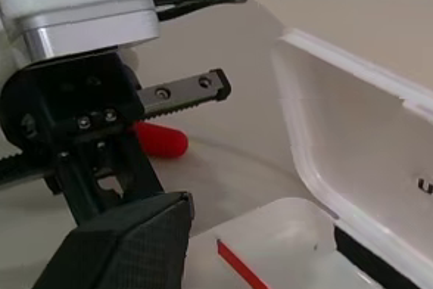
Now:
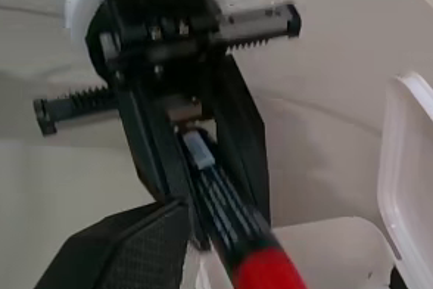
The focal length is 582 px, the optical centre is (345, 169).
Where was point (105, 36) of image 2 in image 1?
moved
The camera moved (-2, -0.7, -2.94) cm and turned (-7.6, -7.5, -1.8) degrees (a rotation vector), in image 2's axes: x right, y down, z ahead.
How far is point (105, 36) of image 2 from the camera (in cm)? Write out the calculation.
Same point in image 1: it moved, so can't triangulate
Estimated depth ~ 20.9 cm
